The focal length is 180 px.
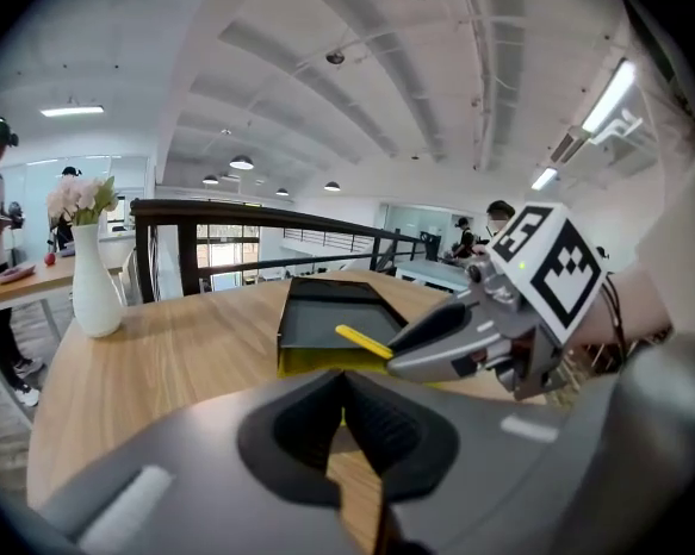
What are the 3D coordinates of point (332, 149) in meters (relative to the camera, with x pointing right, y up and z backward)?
(-0.432, 3.934, -4.833)

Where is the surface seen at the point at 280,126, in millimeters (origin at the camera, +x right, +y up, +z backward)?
(-1693, 3983, -3731)

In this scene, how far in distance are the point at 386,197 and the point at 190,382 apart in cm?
627.7

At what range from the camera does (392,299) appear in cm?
62.8

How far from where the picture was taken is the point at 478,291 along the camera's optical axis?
15.4 centimetres

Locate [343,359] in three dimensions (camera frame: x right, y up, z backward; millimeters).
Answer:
(-4, -112, -232)

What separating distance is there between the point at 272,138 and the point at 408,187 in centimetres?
441.9

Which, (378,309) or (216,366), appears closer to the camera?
(216,366)

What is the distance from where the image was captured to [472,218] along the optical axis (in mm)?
4721

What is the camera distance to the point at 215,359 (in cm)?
22.3

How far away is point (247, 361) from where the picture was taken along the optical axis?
0.24 metres

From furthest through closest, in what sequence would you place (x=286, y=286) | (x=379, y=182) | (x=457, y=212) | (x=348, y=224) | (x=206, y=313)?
(x=379, y=182)
(x=457, y=212)
(x=348, y=224)
(x=286, y=286)
(x=206, y=313)

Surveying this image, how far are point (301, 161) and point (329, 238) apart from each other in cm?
301.4

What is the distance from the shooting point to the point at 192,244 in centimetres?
47.1

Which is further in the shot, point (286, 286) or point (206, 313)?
point (286, 286)

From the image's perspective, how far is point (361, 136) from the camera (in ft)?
14.09

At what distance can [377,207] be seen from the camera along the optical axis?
228.76 inches

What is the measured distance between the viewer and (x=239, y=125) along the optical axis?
3374mm

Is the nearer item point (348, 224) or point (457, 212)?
point (348, 224)

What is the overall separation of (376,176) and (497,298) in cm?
650.3

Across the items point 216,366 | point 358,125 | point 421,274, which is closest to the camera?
point 216,366

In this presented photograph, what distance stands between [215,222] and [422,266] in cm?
168.9

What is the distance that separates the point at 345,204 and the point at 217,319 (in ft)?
21.46
